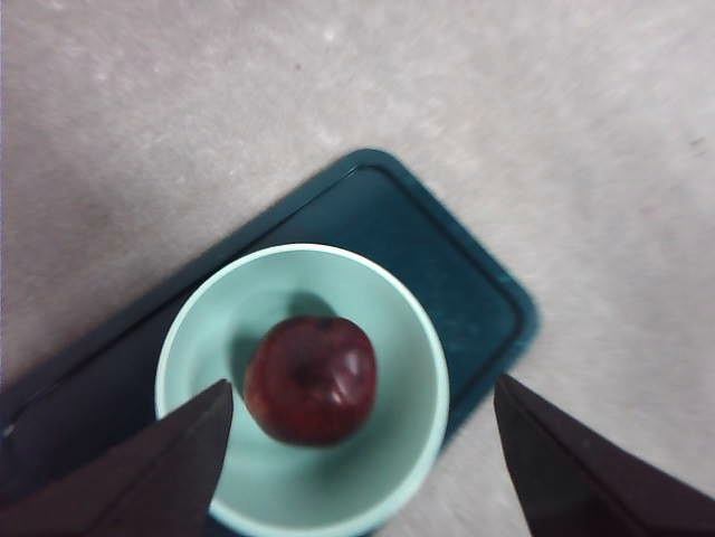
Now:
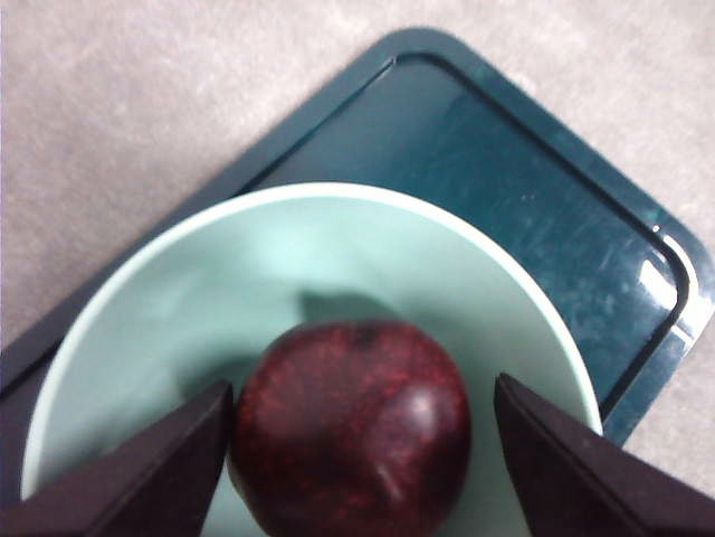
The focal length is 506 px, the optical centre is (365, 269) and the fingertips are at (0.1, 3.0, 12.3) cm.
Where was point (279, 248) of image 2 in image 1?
[284, 276]
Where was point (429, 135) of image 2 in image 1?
[375, 216]
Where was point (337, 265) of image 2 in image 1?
[315, 289]
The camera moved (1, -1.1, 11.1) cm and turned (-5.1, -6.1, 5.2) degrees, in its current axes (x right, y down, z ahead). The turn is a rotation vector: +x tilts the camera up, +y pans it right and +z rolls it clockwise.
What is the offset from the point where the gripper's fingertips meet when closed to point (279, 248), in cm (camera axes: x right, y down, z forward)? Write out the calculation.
In image 1: (284, 276)
Lens distortion: small
With the camera's turn undone = (284, 276) rotated by (5.1, 6.1, -5.2) degrees = (337, 236)
Shift in x = 337 - 279 = 58 px
Pixels from centre = 337 - 365 = -28 px
Depth = (focal length * move right - pixels from centre * move ahead) / shift = (506 * 1 - (-28) * 11.1) / 58 = (506 - (-310.8)) / 58 = 816.8 / 58 = 14.1 cm
Right of the camera = (x - centre x) * depth / focal length = (279 - 365) * 14.1 / 506 = -2.4 cm
Down from the camera = (y - centre y) * depth / focal length = (248 - 269) * 14.1 / 506 = -0.6 cm
Offset = (right, down, depth) - fingertips = (-2.4, -0.6, 14.1) - (0.1, 3.0, 12.3) = (-2.5, -3.6, 1.8) cm
Between the fingers? no
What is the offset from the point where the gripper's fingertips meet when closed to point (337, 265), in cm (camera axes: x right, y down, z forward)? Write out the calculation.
In image 1: (315, 289)
Lens distortion: small
With the camera's turn undone = (315, 289) rotated by (5.1, 6.1, -5.2) degrees = (369, 246)
Shift in x = 369 - 337 = 32 px
Pixels from centre = 369 - 365 = 4 px
Depth = (focal length * move right - pixels from centre * move ahead) / shift = (506 * 1 - 4 * 11.1) / 32 = (506 - 44.4) / 32 = 461.6 / 32 = 14.4 cm
Right of the camera = (x - centre x) * depth / focal length = (337 - 365) * 14.4 / 506 = -0.8 cm
Down from the camera = (y - centre y) * depth / focal length = (265 - 269) * 14.4 / 506 = -0.1 cm
Offset = (right, down, depth) - fingertips = (-0.8, -0.1, 14.4) - (0.1, 3.0, 12.3) = (-0.9, -3.1, 2.1) cm
Between the fingers? no
